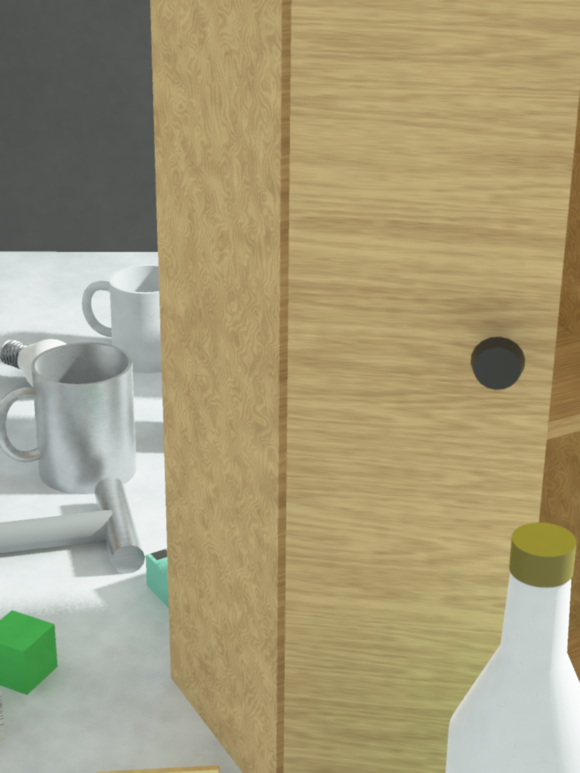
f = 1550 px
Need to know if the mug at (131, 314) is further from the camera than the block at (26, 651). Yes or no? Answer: Yes.
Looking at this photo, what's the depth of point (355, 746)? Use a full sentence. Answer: From where the picture was taken, point (355, 746) is about 94.2 cm away.
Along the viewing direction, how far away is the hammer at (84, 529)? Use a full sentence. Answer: The distance from the camera to the hammer at (84, 529) comes out to 126.2 cm.
